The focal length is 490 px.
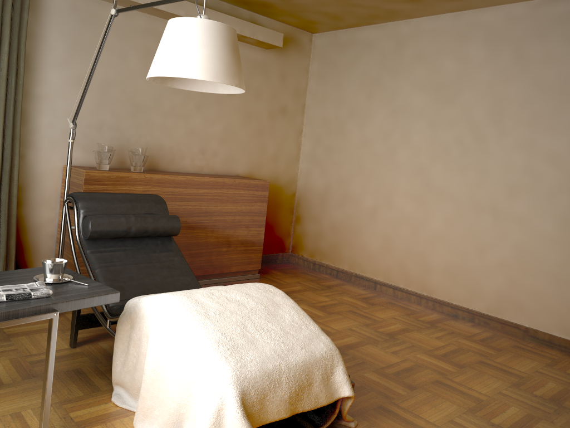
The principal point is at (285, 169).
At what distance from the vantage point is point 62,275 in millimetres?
2046

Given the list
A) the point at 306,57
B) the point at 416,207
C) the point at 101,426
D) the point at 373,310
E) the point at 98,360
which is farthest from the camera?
the point at 306,57

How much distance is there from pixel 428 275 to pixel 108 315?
8.90 feet

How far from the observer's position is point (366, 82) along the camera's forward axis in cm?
473

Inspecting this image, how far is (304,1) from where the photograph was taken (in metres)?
4.22

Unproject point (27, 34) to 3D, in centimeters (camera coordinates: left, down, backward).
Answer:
(179, -94, -342)

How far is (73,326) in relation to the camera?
8.59 feet

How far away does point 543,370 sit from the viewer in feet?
9.82

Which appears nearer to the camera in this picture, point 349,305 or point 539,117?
point 539,117

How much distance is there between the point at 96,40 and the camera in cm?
374

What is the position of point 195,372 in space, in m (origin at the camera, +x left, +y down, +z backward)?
(0.32, 0.73, -1.77)

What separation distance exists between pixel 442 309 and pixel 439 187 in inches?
39.3

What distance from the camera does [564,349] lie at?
335 cm

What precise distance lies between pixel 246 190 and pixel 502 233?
82.0 inches

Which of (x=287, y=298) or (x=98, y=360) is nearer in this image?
(x=287, y=298)

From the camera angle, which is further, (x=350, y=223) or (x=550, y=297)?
(x=350, y=223)

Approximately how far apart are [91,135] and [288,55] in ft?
7.20

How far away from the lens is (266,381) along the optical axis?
1755mm

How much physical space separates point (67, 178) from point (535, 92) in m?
3.27

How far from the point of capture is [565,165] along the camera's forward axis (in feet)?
11.2

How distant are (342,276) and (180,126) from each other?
211cm

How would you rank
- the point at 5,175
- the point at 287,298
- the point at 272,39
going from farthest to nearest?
the point at 272,39 > the point at 5,175 > the point at 287,298

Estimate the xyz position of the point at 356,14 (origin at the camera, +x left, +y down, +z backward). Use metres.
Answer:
(-0.64, -1.40, -4.43)
